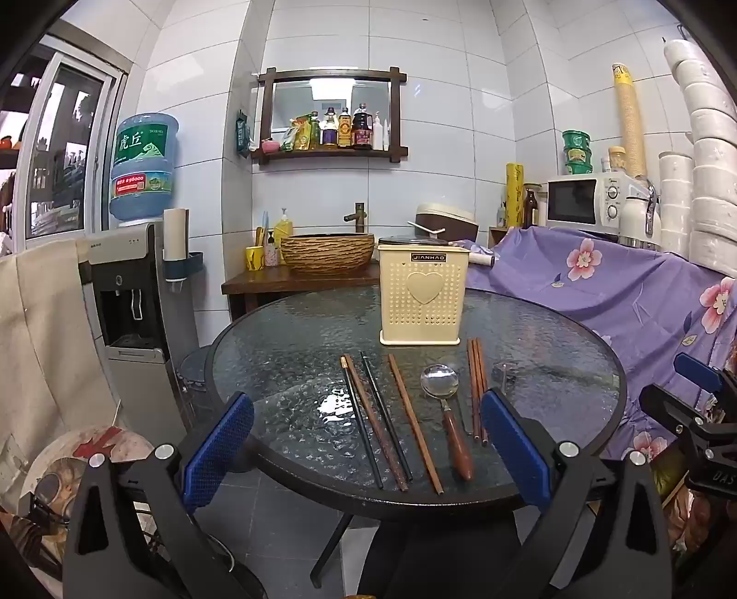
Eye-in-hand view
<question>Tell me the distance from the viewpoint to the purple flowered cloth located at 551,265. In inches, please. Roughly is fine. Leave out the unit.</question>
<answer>37</answer>
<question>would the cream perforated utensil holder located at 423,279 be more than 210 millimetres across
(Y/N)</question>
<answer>N</answer>
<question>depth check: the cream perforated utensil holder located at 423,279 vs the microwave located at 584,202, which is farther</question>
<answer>microwave</answer>
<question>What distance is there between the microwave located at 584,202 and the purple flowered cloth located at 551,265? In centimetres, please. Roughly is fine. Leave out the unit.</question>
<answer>31</answer>
